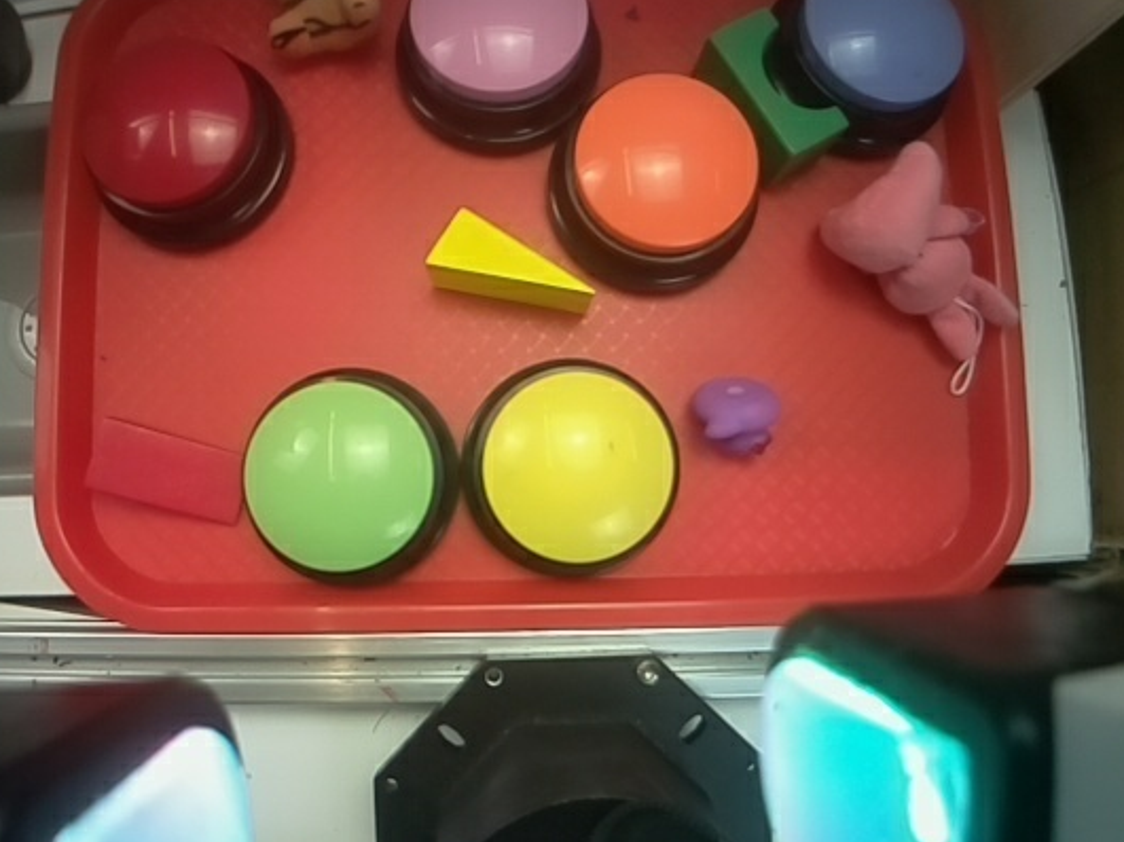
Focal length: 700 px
the yellow button physical width: 3.2 inches
measured distance the yellow button @ (572, 470) to the pink plush @ (913, 244): 6.2 inches
